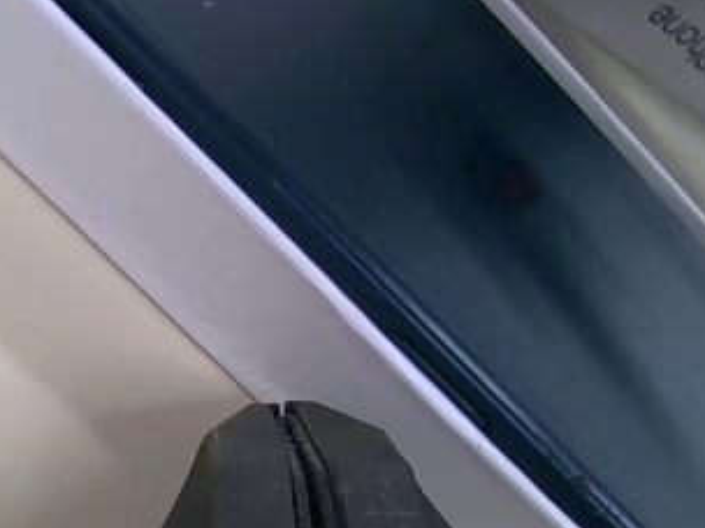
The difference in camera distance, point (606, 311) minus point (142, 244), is 0.045 m.
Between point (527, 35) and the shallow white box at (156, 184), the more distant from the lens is point (527, 35).
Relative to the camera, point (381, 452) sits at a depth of 0.080 m.
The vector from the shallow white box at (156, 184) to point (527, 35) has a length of 0.105 m.
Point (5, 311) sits 0.096 m from the camera.
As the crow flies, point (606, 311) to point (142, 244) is 0.076 m.
